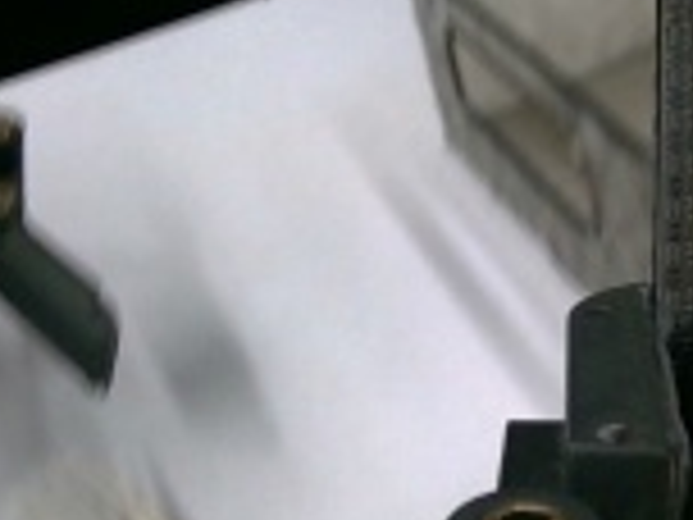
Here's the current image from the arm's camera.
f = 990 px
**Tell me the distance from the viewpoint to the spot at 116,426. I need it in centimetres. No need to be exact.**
I'd say 29 cm.

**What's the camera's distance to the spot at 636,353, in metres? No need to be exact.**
I'd say 0.08 m.

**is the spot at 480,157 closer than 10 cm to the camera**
No

